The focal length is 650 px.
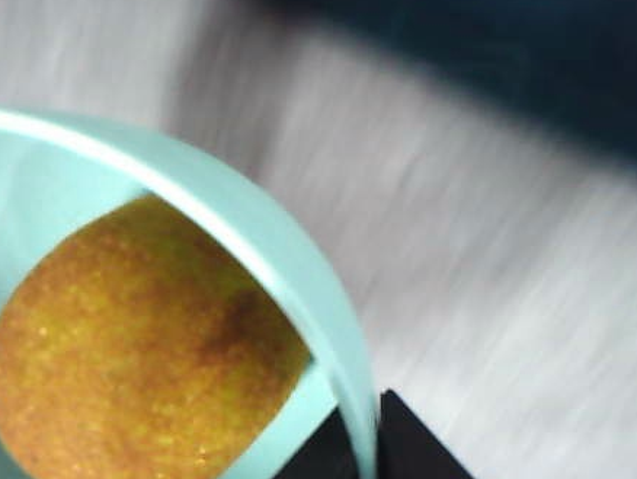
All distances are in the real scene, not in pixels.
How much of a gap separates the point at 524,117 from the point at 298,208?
7.0 cm

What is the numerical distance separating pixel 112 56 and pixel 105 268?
0.327ft

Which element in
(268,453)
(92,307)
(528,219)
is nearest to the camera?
(92,307)

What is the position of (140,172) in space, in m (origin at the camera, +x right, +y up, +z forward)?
(-0.024, 0.009, 0.090)

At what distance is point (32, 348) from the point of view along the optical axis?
0.12 meters

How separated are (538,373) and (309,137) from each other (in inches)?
3.93

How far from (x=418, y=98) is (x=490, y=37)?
0.082 ft

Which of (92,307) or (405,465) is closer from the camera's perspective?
(405,465)

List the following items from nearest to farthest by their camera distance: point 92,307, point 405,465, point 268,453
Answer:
point 405,465
point 92,307
point 268,453

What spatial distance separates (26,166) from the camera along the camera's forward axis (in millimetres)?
138

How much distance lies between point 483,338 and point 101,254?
0.12 m

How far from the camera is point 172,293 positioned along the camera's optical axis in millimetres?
119

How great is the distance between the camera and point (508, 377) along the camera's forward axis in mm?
199

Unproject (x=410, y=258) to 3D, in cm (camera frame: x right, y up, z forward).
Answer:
(2.8, -0.6, 19.5)

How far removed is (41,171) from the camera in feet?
0.46

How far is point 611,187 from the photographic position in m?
0.18

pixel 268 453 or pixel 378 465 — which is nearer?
pixel 378 465

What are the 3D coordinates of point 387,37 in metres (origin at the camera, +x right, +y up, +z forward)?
(0.019, 0.054, 0.177)

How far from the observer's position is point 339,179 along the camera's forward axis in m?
0.19

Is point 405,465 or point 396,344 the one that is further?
point 396,344

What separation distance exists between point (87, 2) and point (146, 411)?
0.13 m

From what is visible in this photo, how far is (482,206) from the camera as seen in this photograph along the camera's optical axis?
0.19 metres

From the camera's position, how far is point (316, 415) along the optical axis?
154 mm
